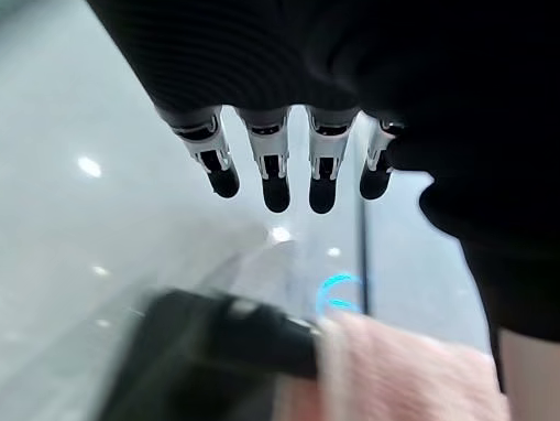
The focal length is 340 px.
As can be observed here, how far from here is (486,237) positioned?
6.0 centimetres

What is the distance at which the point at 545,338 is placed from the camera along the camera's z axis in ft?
0.201

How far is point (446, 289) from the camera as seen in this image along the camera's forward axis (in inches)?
10.88

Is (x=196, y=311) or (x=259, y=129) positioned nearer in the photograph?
(x=259, y=129)

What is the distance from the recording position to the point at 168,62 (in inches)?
3.42

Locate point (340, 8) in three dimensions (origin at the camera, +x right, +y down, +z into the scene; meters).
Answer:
(0.010, -0.031, 0.058)

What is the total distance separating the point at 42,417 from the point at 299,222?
18.6cm

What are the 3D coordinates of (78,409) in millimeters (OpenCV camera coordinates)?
(-88, 87, 149)

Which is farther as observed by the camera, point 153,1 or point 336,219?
point 336,219

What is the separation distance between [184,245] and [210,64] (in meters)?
0.156

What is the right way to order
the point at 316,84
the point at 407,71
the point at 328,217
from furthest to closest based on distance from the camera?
the point at 328,217
the point at 316,84
the point at 407,71

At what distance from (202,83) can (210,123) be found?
42mm

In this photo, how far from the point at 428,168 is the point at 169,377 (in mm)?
159

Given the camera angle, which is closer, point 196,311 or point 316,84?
point 316,84

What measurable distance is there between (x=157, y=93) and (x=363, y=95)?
0.192 ft

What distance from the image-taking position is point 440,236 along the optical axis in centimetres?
32.1

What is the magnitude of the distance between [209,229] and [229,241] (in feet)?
0.051

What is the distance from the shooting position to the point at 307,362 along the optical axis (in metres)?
0.151

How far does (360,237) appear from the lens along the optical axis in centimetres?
28.0

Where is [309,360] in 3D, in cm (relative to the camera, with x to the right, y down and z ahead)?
(1.4, 6.9, 15.1)

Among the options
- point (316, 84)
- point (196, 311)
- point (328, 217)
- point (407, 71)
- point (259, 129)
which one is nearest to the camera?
point (407, 71)

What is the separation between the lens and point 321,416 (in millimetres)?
139

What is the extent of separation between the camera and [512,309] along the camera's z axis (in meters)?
0.064
